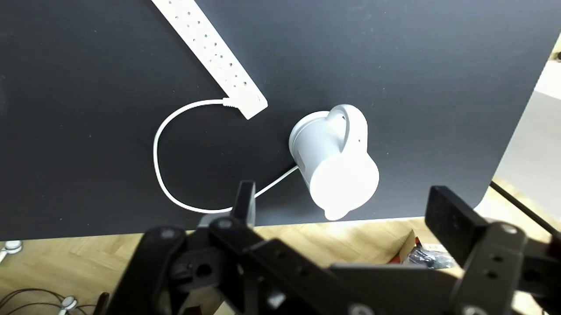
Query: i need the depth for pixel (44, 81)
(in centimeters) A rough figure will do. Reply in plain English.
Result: Looking through the camera, pixel (44, 81) is about 56 cm away.
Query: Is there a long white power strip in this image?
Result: yes
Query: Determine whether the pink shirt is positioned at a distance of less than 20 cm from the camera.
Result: I'd need a view that shows the pink shirt, and this one doesn't.
